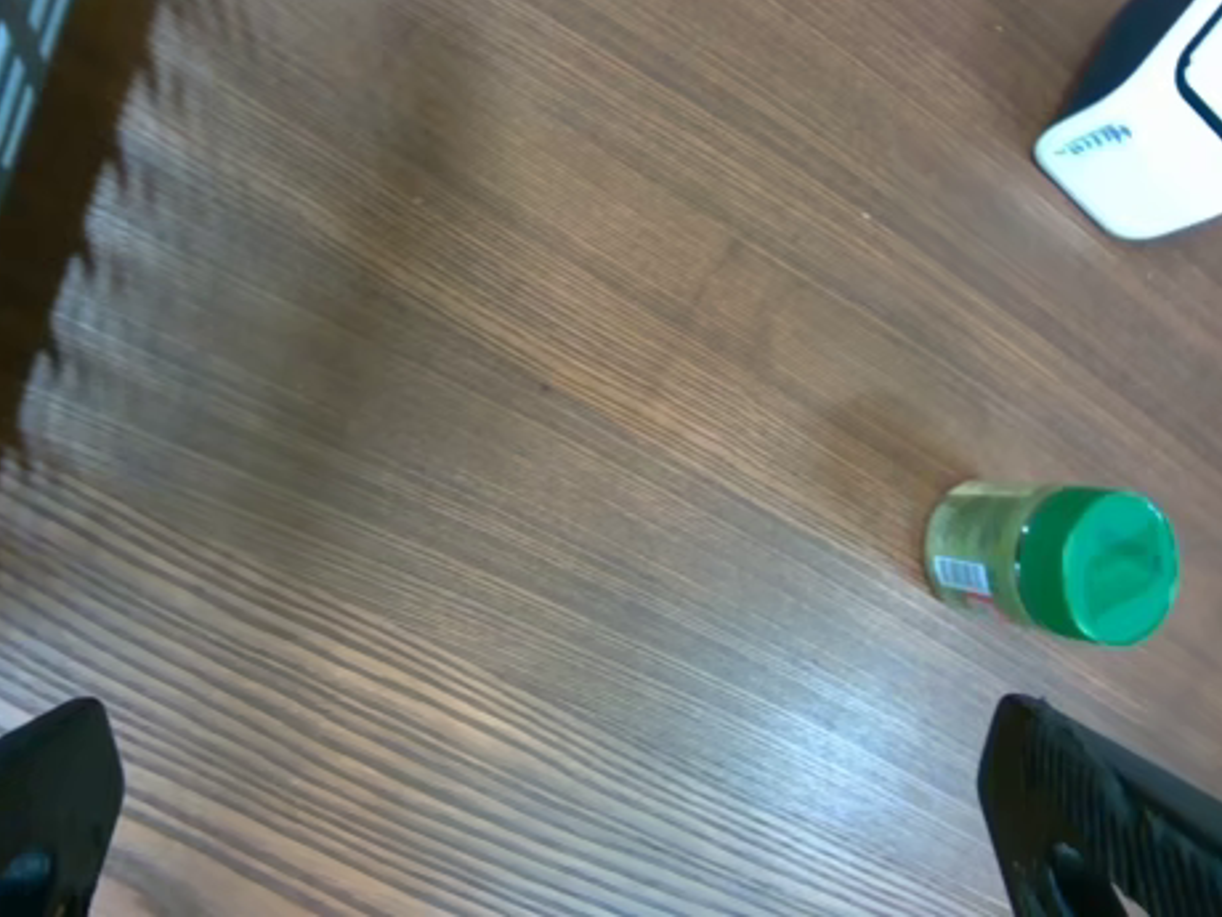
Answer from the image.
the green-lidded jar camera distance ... 35 centimeters.
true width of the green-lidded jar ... 6 centimeters.
